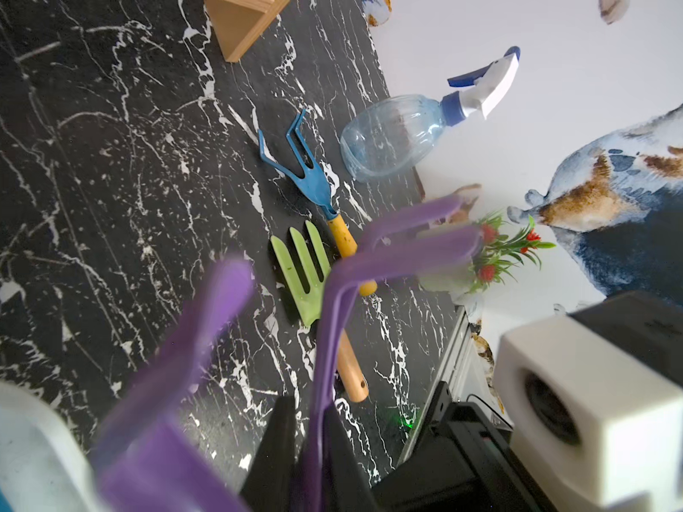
Q: Is the spray bottle @ (389, 132) set back farther from the camera than the green fork @ (310, 273)?
1. No
2. Yes
A: 2
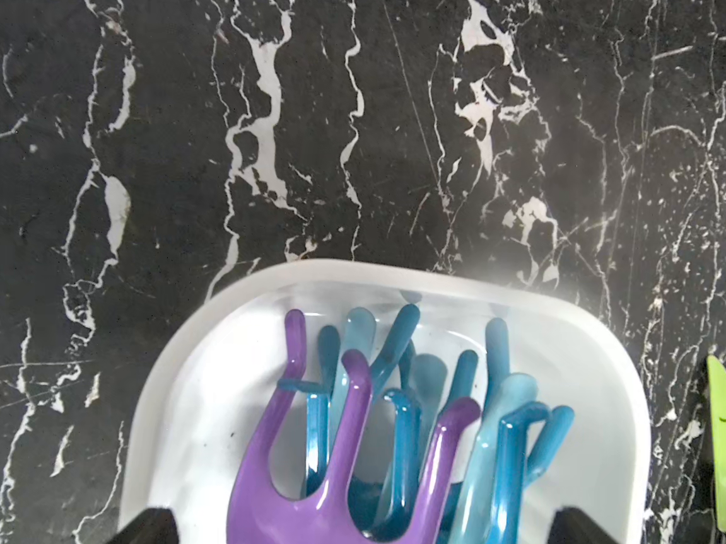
Q: Is pixel (16, 306) set back farther from the camera than pixel (550, 150)?
1. Yes
2. No
A: 2
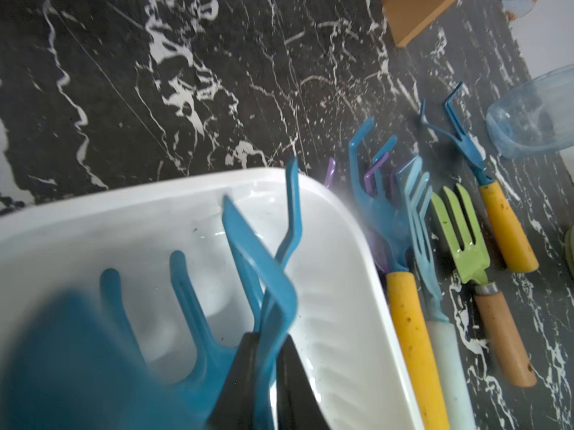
Q: Is the rake @ (182, 282) set back farther from the camera than pixel (458, 380)?
1. Yes
2. No
A: 2
